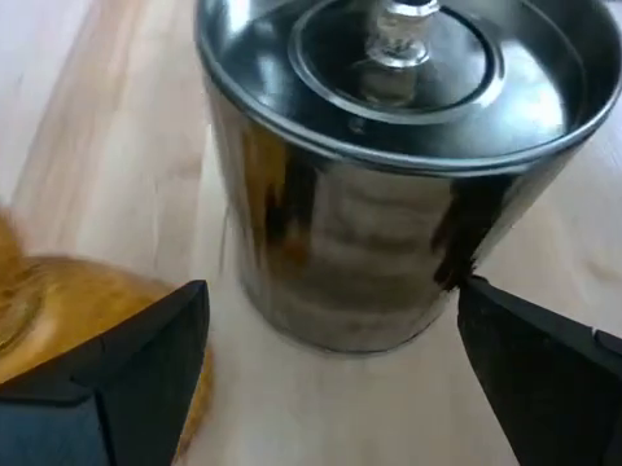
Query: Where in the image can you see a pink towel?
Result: The camera can't see the pink towel from here.
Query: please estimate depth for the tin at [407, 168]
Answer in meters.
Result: about 0.062 metres
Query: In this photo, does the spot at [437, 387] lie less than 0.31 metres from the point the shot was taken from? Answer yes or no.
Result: yes
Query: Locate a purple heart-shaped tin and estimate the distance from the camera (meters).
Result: There isn't a purple heart-shaped tin in this view.
